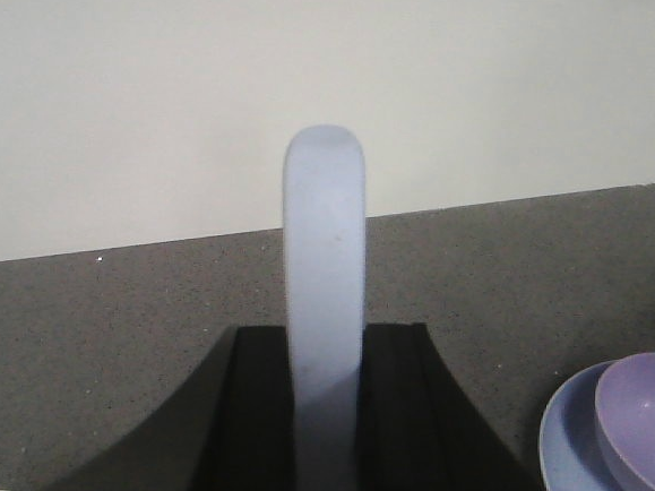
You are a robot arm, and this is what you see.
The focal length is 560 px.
Identify whichever of the spot at pixel (648, 231) and the spot at pixel (304, 377) lies farther from the camera.
A: the spot at pixel (648, 231) B: the spot at pixel (304, 377)
A: the spot at pixel (648, 231)
What distance is the spot at pixel (372, 251) from the camera at?
A: 0.642 m B: 0.316 m
A: 0.642 m
i need the depth for the spot at pixel (545, 457)
A: 0.404 m B: 0.224 m C: 0.124 m D: 0.731 m
A: 0.404 m
What's the camera's distance to the spot at pixel (68, 151)?
A: 0.574 m B: 1.070 m
A: 0.574 m
Where along the depth axis is the spot at pixel (264, 226), counting from the camera?
A: 0.678 m B: 1.071 m
A: 0.678 m
how far away is the spot at pixel (48, 6) from the camera in this shot
A: 0.708 m B: 0.492 m
B: 0.492 m
Estimate the distance that separates the spot at pixel (264, 226) and the spot at pixel (545, 457).
A: 0.123 m B: 0.221 m C: 0.396 m
C: 0.396 m
